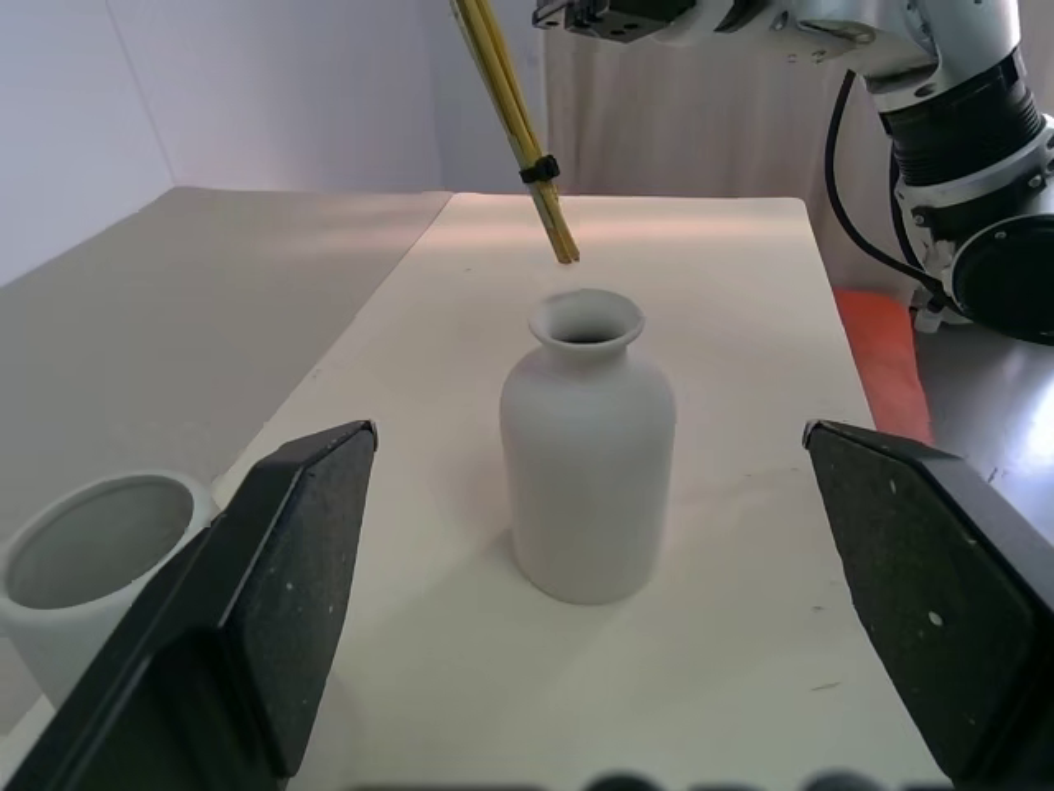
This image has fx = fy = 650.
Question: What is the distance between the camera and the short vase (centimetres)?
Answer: I'd say 25.6 cm.

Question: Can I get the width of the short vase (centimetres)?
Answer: roughly 7.3 cm

